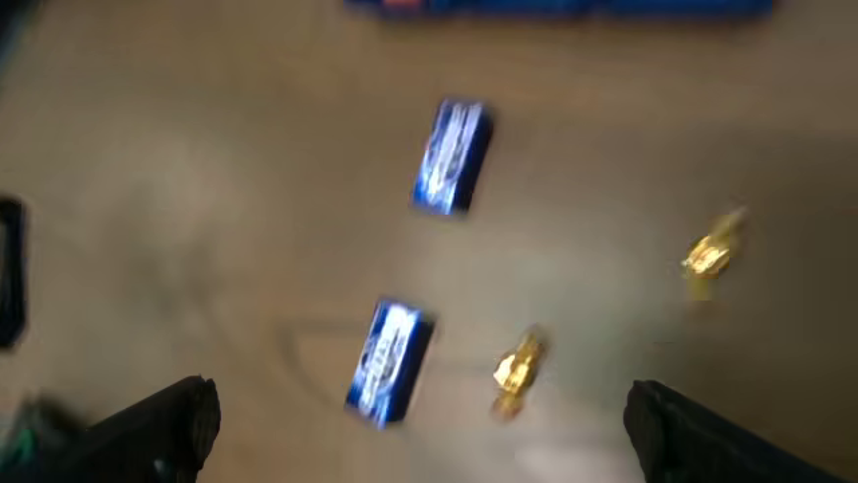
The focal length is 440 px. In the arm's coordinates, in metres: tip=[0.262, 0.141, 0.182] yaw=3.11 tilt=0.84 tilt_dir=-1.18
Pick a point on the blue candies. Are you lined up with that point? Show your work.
Blue candies: at (390, 361)
Going straight down, the gripper lands at: (557, 371)
Error right in the picture ≈ -0.100 m
Error up in the picture ≈ 0.003 m
Picture right, in the arm's axes = (cos(yaw), sin(yaw)) = (cos(3.11), sin(3.11)) = (-1.000, 0.032)
Picture up, in the arm's axes = (-sin(yaw), cos(yaw)) = (-0.032, -1.000)
Move = error right × picture right + error up × picture up = -0.100 × (-1.000, 0.032) + 0.003 × (-0.032, -1.000) = (0.100, -0.006) m
New position = tip + move = (0.262, 0.141) + (0.100, -0.006) = (0.362, 0.135) m
Length of the move = √(0.100² + (-0.006)²) = 0.100 m
Lined up (within 0.02 m)? 0.100 ≥ 0.02, so no
